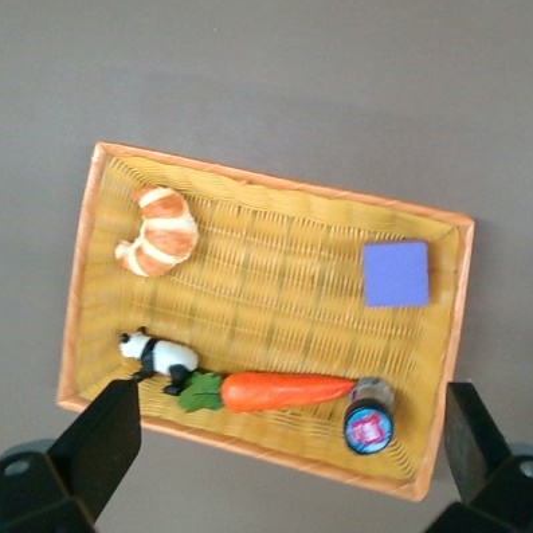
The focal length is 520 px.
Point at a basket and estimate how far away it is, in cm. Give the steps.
Position in the image: (265, 298)
Edges: (72, 282), (454, 360)
Size in the image = √((454 − 72)² + (360 − 282)²) = 390 px
Physical size ≈ 40.0 cm
Depth = focal length × physical size / size in the image = 520 × 40.0 / 390 = 53.3 cm
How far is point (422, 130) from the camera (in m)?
0.568
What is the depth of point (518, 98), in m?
0.558
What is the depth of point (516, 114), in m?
0.558
